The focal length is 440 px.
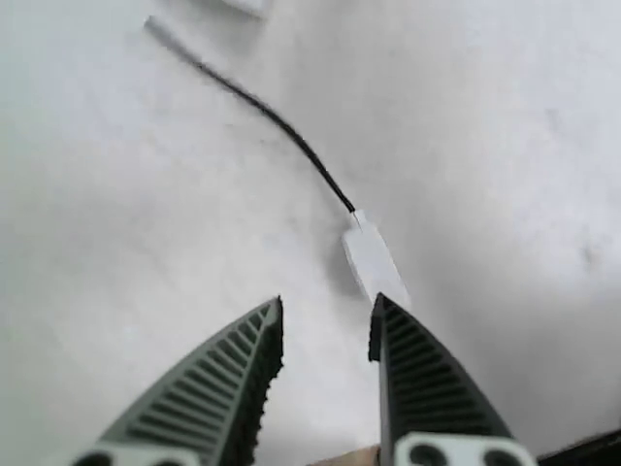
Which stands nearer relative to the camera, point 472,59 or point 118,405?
point 472,59

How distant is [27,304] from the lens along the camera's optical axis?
263 mm

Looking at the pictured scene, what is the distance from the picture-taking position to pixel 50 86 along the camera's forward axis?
0.762ft

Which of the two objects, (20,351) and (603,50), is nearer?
(603,50)

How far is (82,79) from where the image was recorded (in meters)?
0.23

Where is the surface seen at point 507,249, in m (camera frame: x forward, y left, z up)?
(0.242, -0.108, -0.009)

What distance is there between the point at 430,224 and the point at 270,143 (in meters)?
0.10

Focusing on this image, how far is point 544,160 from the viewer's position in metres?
0.23

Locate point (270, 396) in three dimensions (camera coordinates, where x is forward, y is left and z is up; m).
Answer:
(0.269, 0.026, -0.100)

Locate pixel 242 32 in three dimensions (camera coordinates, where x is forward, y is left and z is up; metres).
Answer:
(0.221, 0.035, 0.101)

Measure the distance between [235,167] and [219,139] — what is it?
0.02 metres

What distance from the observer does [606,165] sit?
230 millimetres

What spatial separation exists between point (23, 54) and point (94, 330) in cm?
15.7

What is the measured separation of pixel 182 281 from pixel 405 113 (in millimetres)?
155

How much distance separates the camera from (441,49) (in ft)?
0.72

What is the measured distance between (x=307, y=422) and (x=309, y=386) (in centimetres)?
2.4

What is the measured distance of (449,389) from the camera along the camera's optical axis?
0.09 meters

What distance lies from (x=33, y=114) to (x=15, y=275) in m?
0.10

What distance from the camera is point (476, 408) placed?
0.09 metres

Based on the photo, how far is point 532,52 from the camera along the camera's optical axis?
0.715 ft
